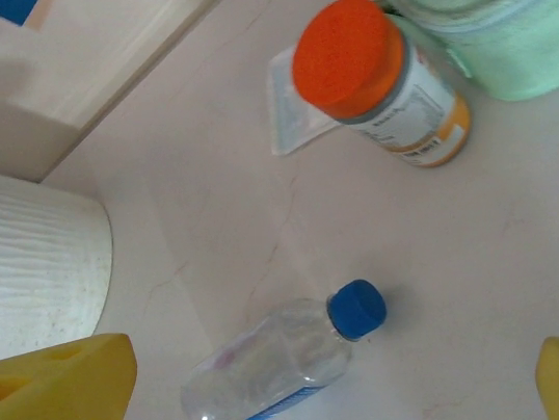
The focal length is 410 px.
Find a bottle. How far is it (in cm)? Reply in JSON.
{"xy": [275, 362], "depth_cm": 24.7}
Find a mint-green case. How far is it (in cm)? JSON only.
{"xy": [500, 24], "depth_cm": 16.3}
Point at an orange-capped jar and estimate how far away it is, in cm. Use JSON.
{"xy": [379, 80], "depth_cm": 17.4}
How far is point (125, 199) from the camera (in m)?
0.52
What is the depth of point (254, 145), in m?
0.37
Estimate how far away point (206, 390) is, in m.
0.28
